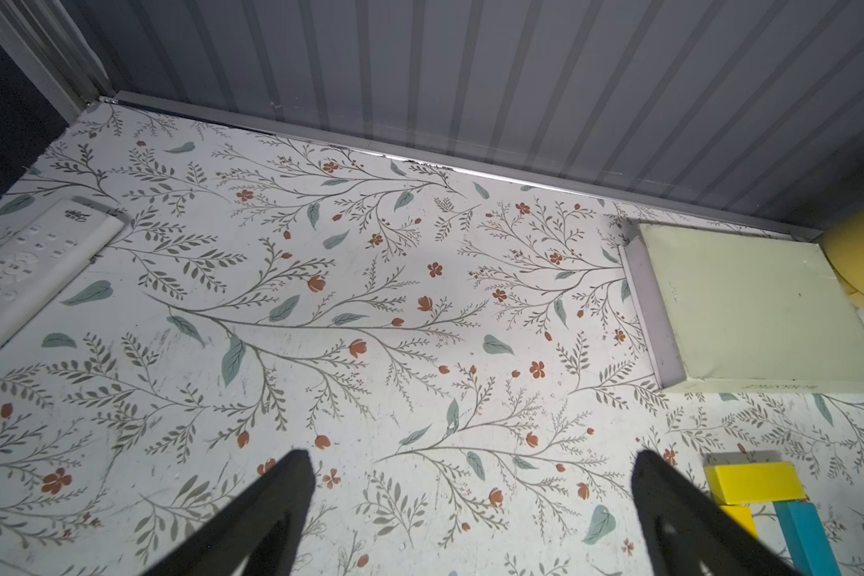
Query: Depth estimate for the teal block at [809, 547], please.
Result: about 28.8 cm
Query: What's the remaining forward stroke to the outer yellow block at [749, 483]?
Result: about 13.0 cm
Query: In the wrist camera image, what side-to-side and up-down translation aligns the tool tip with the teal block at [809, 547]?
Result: 29.1 cm right and 23.8 cm down
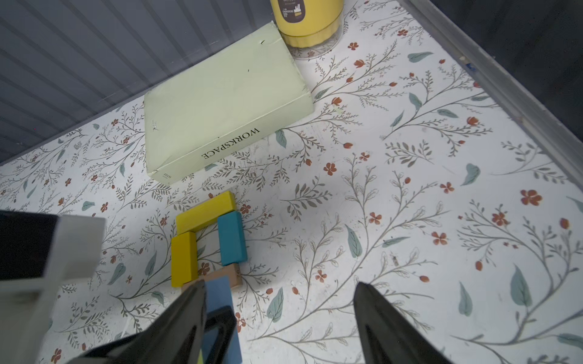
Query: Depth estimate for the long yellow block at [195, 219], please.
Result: about 29.0 cm
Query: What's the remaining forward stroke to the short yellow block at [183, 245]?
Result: about 14.8 cm
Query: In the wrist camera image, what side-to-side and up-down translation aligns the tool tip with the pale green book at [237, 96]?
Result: 7.3 cm left and 5.3 cm up
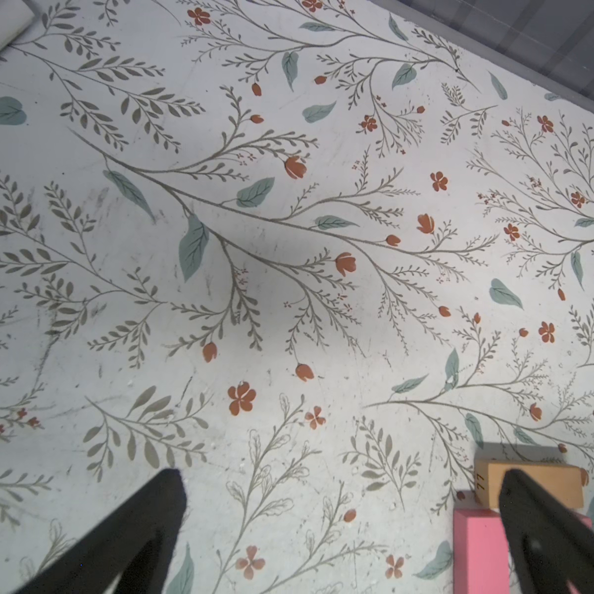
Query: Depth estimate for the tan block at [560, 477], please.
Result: about 22.3 cm
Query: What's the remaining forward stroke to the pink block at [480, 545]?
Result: about 5.1 cm
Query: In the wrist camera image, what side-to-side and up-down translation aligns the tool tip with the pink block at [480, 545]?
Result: 8.3 cm right and 12.4 cm down
